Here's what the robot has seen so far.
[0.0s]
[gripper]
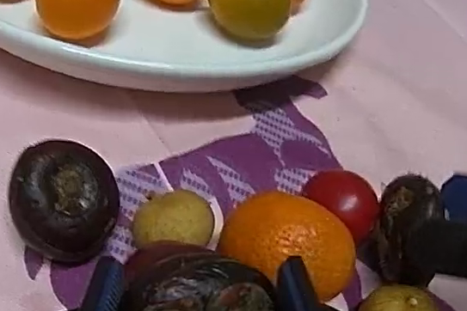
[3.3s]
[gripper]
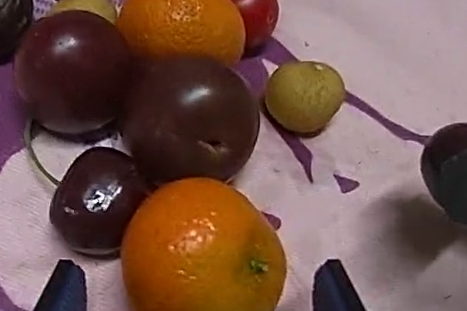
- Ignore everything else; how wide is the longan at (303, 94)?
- 1.0 inches.
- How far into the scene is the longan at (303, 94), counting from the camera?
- 6.9 inches.
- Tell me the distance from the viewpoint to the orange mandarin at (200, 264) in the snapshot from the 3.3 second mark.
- 4.4 inches.
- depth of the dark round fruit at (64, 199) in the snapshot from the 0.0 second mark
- 6.3 inches.
